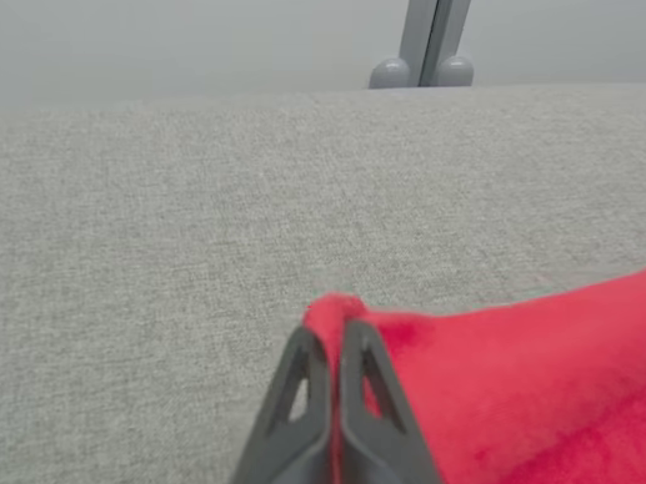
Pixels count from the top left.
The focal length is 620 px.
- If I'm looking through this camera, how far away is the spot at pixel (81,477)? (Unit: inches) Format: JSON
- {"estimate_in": 5.6}
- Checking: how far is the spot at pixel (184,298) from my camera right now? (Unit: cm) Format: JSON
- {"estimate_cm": 18.6}
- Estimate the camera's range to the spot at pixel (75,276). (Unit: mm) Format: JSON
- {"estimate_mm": 192}
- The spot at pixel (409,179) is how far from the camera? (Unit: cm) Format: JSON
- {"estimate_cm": 24.5}
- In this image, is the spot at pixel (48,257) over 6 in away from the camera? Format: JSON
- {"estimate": true}
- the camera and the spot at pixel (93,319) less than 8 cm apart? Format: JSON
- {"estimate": false}
